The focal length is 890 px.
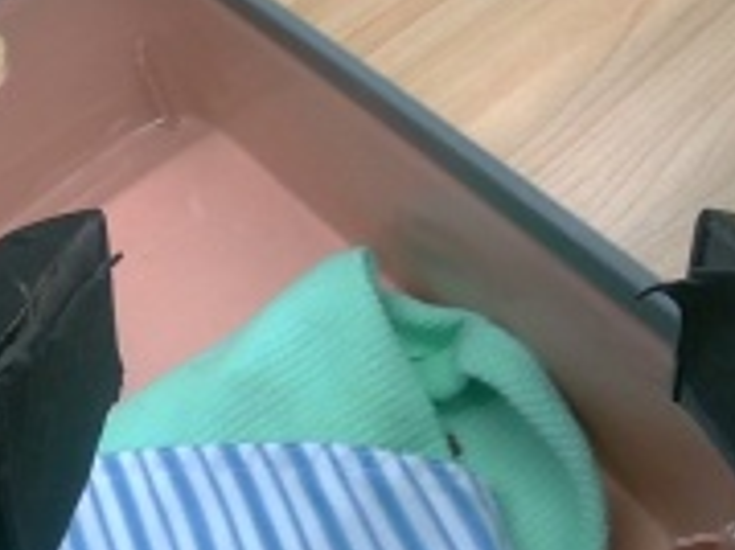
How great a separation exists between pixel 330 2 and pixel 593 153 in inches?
5.12

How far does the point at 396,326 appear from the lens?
0.817 feet

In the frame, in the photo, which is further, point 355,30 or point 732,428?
point 355,30

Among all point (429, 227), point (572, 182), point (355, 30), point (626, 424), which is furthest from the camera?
point (355, 30)

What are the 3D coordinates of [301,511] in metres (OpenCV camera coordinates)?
(-0.017, 0.059, 0.222)

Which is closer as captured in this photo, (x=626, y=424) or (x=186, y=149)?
(x=626, y=424)

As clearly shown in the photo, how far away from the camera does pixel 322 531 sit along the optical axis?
219 mm

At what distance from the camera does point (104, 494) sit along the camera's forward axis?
9.14 inches

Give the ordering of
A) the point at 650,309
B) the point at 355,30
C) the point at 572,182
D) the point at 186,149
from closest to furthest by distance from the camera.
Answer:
1. the point at 650,309
2. the point at 572,182
3. the point at 186,149
4. the point at 355,30

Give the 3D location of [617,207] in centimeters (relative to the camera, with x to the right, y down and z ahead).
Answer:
(7.9, -2.1, 28.5)

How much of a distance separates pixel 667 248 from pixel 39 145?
0.213m

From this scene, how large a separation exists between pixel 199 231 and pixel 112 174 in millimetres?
46

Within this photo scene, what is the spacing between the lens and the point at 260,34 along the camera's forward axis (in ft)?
0.790

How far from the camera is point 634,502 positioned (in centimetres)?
23.2

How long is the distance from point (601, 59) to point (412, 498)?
0.179 meters

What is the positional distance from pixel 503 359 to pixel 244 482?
7.4 centimetres

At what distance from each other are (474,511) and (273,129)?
134 mm

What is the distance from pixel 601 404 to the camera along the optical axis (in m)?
0.213

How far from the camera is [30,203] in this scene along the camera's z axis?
0.320 meters

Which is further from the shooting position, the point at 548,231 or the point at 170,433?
the point at 170,433

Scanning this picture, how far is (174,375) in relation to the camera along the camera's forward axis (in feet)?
0.824

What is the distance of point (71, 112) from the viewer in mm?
311

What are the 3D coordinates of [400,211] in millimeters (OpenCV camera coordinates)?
(9, -17, 240)
